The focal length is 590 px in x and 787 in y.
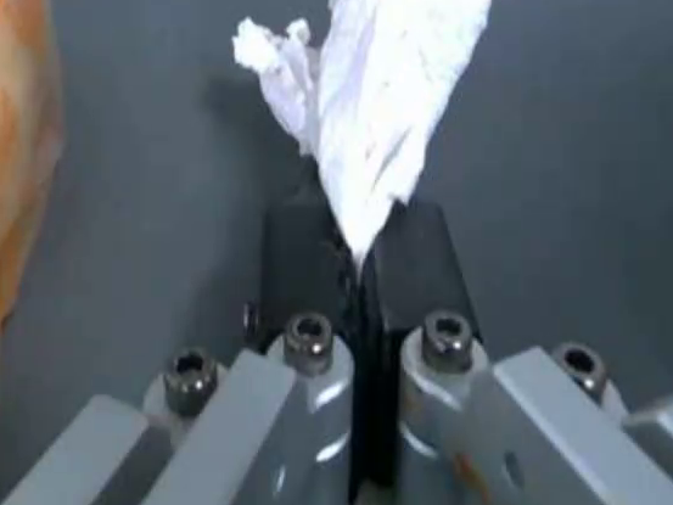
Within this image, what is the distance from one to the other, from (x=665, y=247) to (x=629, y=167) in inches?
0.85

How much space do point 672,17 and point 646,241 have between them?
0.082 metres

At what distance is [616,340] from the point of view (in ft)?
0.498

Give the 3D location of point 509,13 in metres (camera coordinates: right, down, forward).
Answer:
(0.060, -0.063, 0.207)

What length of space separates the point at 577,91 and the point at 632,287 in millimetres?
56

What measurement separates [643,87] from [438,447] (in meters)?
0.146

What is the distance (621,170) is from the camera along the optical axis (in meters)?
0.179

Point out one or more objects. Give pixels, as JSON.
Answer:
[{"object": "crumpled white tissue", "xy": [392, 80]}]

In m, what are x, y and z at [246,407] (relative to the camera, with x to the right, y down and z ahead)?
(-0.012, 0.015, 0.077)

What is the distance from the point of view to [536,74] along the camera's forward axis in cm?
19.4

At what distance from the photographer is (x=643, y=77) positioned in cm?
19.9

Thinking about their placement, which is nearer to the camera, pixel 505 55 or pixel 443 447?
pixel 443 447

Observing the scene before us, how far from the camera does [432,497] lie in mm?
99

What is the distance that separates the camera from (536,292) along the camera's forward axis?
0.156m

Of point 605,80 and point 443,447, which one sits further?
point 605,80

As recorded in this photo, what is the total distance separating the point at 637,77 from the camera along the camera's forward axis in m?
0.198

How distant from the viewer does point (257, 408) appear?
3.02 inches
